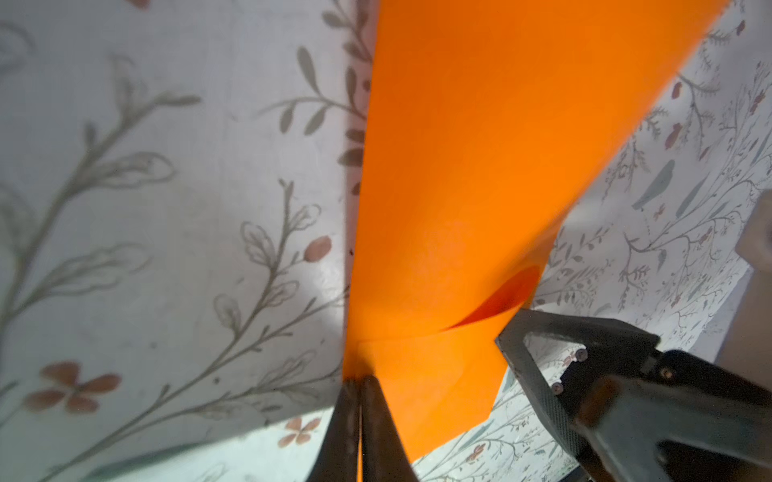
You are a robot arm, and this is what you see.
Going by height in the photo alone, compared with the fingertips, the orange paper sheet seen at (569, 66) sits higher.
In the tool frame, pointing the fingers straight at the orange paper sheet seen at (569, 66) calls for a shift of 6.0 cm to the right and 9.5 cm up.
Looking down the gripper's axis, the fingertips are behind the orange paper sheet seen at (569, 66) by 2.7 cm.
